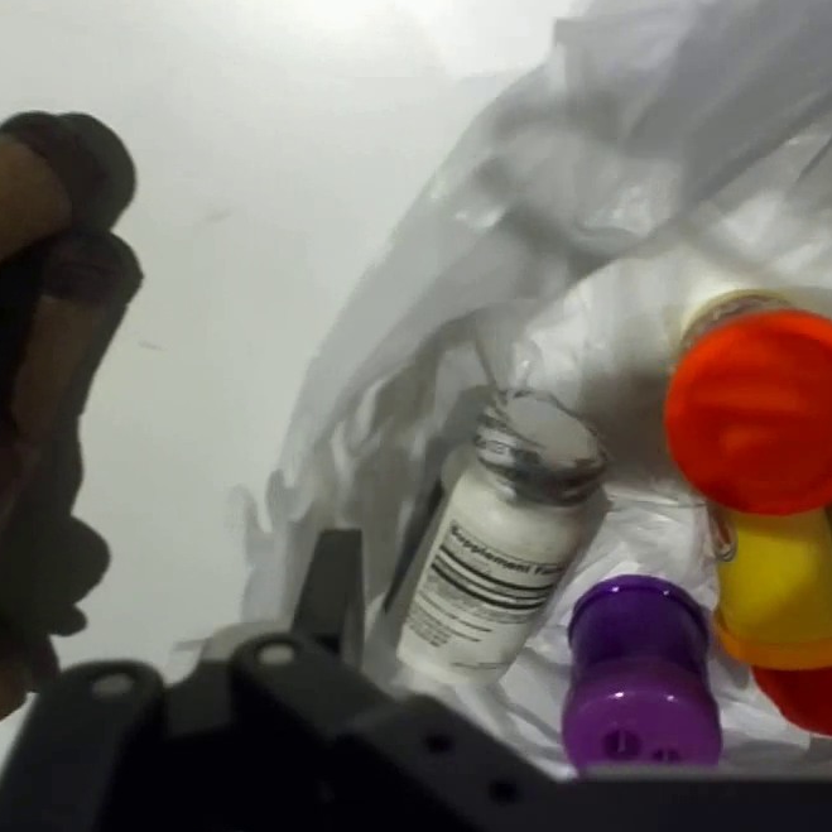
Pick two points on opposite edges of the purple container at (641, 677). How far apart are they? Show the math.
Physical size ≈ 4.1 cm
Edge pixels: (570, 675), (708, 668)
Apparent size = √((708 − 570)² + (675 − 668)²) = 138 px
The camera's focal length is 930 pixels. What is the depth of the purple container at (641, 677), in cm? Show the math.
Distance from the camera = focal length × physical size ÷ apparent size = 930 × 4.1 ÷ 138 = 27.6 cm
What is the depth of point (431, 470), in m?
0.274
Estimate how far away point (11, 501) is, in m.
0.302
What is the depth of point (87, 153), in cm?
26.5
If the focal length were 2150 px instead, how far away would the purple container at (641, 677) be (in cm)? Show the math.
Distance from the camera = focal length × physical size ÷ apparent size = 2150 × 4.1 ÷ 138 = 63.9 cm
